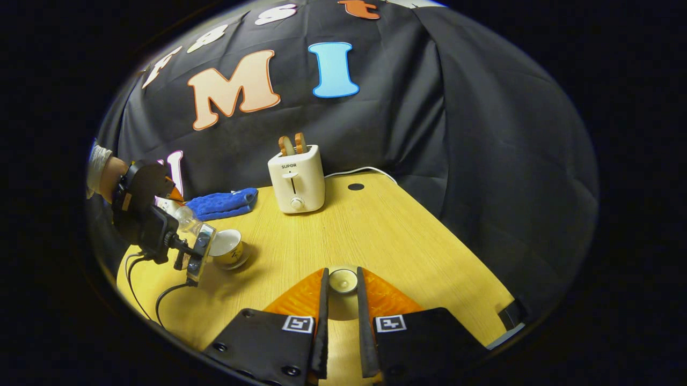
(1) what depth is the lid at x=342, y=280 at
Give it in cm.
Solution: 12.7 cm, roughly.
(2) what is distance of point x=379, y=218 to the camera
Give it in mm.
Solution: Maybe 388 mm.
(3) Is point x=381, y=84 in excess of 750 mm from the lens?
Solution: no
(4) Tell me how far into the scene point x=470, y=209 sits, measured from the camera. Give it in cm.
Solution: Point x=470, y=209 sits about 55.2 cm away.
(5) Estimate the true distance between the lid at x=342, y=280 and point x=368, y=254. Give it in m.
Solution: ~0.165 m
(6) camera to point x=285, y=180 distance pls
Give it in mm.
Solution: I'd say 397 mm.
